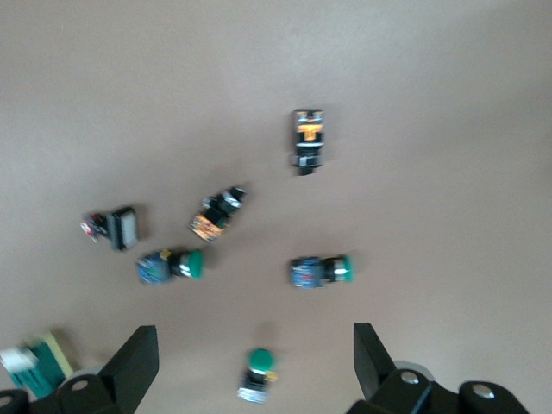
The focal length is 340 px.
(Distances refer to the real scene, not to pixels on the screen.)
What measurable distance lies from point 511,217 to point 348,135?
0.26 metres

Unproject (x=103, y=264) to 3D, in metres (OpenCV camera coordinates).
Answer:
(-0.240, 0.077, 0.455)

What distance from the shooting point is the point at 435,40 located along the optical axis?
0.38m

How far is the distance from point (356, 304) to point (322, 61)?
0.33 metres

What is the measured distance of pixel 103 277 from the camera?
0.46 m

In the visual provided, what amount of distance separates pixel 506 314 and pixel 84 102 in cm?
64.8

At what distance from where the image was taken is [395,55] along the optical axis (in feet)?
1.25

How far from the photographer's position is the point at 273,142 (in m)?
0.41

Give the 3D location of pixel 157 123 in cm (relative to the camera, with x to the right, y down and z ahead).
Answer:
(-14.5, -10.2, 39.9)

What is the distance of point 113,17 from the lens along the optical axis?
0.36m

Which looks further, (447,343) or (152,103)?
(447,343)

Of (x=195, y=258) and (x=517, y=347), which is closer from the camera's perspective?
(x=195, y=258)

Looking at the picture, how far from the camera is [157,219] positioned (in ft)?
1.43

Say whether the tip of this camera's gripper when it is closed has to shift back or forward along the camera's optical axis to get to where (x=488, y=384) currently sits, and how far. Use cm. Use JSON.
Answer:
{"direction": "back", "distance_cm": 6.6}

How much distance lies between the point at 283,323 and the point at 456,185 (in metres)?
0.31

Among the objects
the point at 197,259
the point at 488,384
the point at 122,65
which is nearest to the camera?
the point at 488,384

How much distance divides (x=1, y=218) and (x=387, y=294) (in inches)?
21.02

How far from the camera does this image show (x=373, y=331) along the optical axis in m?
0.14

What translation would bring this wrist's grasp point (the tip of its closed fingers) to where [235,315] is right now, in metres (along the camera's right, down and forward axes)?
(-0.051, 0.096, 0.322)

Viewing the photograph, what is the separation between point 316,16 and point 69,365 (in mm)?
594

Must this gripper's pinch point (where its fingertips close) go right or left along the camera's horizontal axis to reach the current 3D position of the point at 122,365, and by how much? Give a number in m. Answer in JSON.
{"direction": "left", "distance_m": 0.043}

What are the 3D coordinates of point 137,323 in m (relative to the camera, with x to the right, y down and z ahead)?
(-0.206, 0.170, 0.487)

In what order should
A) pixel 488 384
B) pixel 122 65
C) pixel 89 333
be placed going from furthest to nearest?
1. pixel 89 333
2. pixel 122 65
3. pixel 488 384

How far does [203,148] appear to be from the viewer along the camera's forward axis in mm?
410

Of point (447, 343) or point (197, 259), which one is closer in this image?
point (197, 259)

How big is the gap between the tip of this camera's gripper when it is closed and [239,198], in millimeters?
261

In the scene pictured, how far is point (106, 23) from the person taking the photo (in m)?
0.36
